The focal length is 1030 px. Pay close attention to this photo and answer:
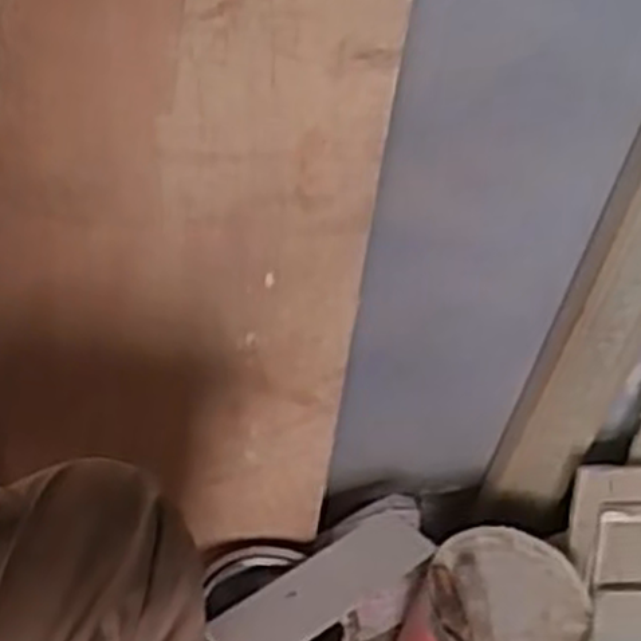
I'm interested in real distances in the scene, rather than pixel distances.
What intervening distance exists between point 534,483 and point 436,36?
0.510 m

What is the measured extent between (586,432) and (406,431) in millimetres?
175

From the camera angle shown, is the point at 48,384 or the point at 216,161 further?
the point at 48,384

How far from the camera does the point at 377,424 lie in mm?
1079

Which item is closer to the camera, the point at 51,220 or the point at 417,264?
the point at 51,220

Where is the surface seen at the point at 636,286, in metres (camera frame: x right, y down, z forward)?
(0.273, -0.030, 0.935)

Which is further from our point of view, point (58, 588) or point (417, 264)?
point (417, 264)

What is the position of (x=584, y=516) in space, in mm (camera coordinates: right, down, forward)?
(255, 192, 1038)

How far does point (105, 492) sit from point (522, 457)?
63.8 cm

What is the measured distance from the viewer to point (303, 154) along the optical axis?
760 millimetres

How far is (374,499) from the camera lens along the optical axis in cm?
113.5

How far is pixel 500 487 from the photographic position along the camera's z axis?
1.100 m

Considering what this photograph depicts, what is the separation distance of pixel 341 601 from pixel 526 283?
1.085 feet

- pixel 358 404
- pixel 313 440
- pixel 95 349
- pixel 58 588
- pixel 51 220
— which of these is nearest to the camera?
pixel 58 588

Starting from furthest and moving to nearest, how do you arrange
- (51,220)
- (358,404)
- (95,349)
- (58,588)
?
(358,404), (95,349), (51,220), (58,588)

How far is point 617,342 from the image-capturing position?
3.215ft

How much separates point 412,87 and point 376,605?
55.6 cm

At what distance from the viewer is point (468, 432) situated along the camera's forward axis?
1071 millimetres

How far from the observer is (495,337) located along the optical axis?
995 mm

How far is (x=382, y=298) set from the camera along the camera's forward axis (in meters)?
0.974

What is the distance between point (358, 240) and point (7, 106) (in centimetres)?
28.8

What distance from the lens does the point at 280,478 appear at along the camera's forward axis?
0.948 m

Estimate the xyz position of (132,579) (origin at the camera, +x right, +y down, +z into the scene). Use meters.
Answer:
(-0.095, 0.130, 0.506)
